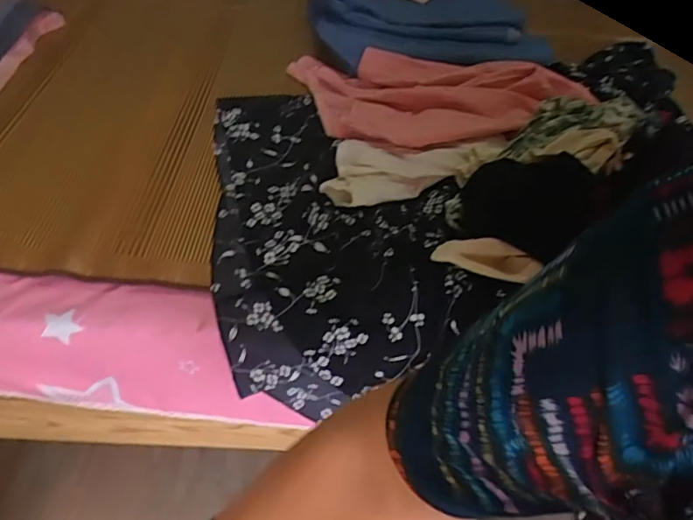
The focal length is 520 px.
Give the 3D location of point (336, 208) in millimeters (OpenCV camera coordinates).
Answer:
(-16, -82, 839)

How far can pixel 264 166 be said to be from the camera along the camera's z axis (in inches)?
35.89

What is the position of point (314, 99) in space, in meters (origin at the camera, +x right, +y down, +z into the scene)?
(-0.063, -0.318, 1.033)

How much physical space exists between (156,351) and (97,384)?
0.476 ft

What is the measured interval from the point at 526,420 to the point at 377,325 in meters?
0.476

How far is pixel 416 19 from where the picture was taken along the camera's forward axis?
44.97 inches

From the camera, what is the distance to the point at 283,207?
0.843 meters

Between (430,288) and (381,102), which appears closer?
(430,288)

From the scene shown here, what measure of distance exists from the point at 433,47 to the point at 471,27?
11.0 cm

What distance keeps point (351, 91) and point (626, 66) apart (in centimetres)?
56.8

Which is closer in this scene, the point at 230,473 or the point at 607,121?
the point at 607,121

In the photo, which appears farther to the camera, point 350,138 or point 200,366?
point 350,138

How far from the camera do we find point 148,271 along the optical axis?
29.15 inches

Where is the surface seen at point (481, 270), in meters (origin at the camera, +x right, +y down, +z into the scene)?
(0.188, 0.015, 0.725)

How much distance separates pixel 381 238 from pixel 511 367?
54.5cm

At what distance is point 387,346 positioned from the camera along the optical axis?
27.80 inches

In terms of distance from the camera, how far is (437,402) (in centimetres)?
27.7

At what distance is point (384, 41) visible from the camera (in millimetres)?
1082

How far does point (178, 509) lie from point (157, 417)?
31.6cm

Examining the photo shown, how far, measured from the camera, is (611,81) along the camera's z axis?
98.1cm

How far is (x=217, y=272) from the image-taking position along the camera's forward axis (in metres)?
0.759

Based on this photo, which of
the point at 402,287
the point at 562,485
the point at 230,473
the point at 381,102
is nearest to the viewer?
the point at 562,485

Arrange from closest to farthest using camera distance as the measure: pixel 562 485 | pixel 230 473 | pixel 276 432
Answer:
pixel 562 485, pixel 276 432, pixel 230 473
